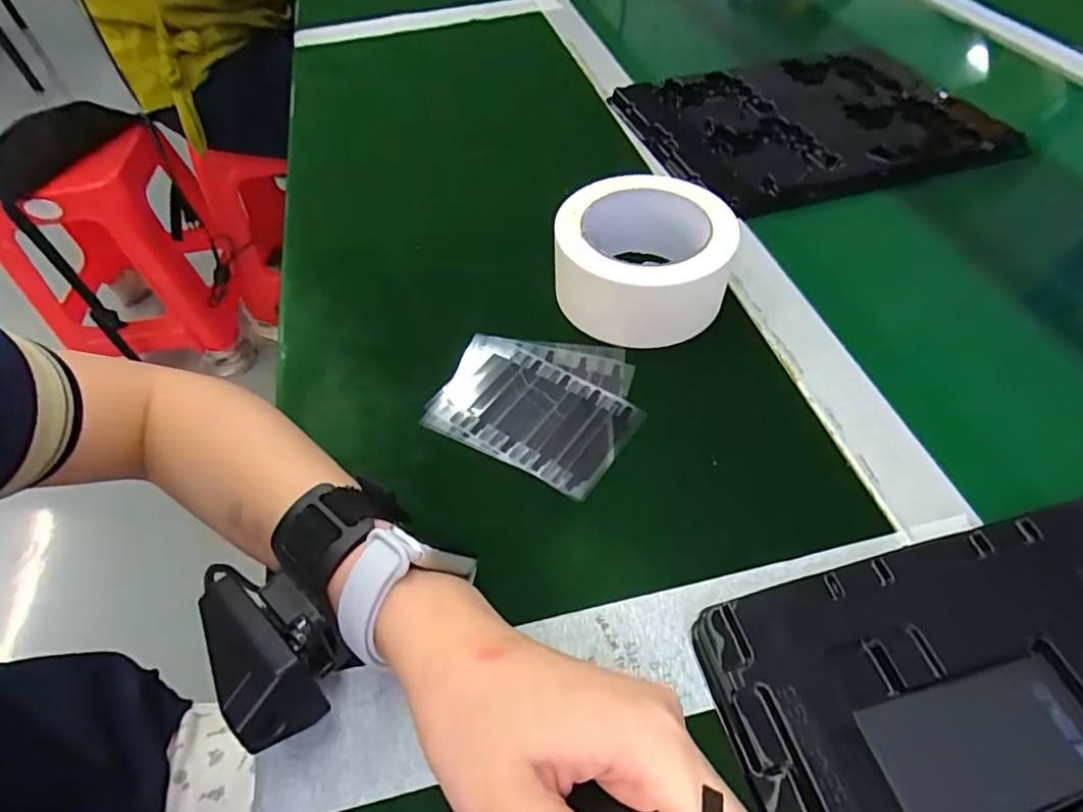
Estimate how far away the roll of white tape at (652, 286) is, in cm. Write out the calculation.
Opposite edges: (554, 247), (738, 247)
Actual span ≈ 12.1 cm
Span in pixels = 738 - 554 = 184 px
Focal length ≈ 580 px
Depth = focal length × actual span / span in pixels = 580 × 12.1 / 184 = 38.1 cm
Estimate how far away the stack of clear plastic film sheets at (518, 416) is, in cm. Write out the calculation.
Opposite edges: (459, 359), (629, 441)
Actual span ≈ 11.3 cm
Span in pixels = √((629 - 459)² + (441 - 359)²) = 189 px
Depth = focal length × actual span / span in pixels = 580 × 11.3 / 189 = 34.7 cm
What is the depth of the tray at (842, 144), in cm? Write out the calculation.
Opposite edges: (608, 101), (1027, 149)
Actual span ≈ 39.0 cm
Span in pixels = √((1027 - 608)² + (149 - 101)²) = 422 px
Depth = focal length × actual span / span in pixels = 580 × 39.0 / 422 = 53.6 cm
